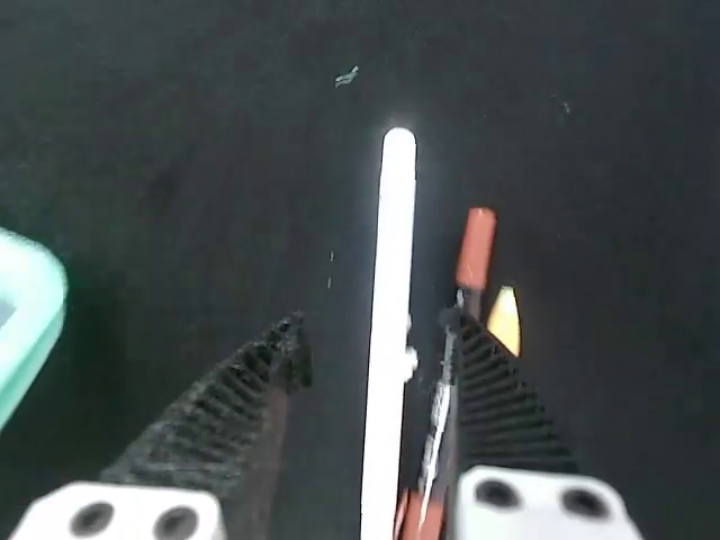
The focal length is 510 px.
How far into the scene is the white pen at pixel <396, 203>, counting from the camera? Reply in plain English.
I'd say 7.0 inches.
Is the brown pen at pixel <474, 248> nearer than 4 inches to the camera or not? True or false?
false
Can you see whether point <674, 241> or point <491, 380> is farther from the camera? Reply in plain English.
It's point <674, 241>.
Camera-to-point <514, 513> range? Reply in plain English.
Approximately 2.9 inches.
